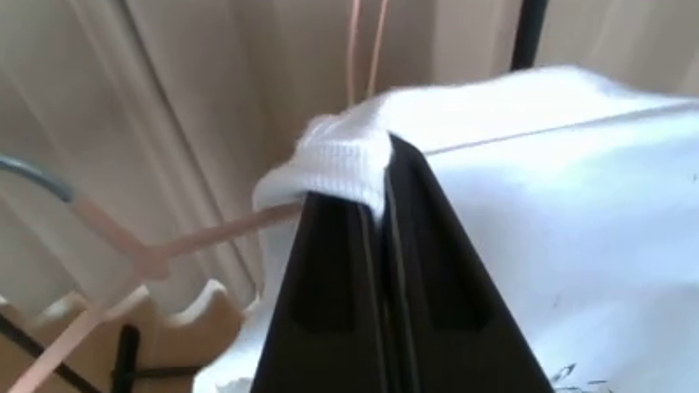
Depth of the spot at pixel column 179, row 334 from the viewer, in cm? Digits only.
142.8

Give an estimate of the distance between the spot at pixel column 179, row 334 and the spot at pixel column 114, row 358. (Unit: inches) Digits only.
6.5

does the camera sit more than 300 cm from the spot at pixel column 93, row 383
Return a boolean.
false

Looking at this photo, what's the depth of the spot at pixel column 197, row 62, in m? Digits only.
0.826

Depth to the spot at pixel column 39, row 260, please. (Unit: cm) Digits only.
117.5

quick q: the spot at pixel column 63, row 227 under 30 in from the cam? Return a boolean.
false

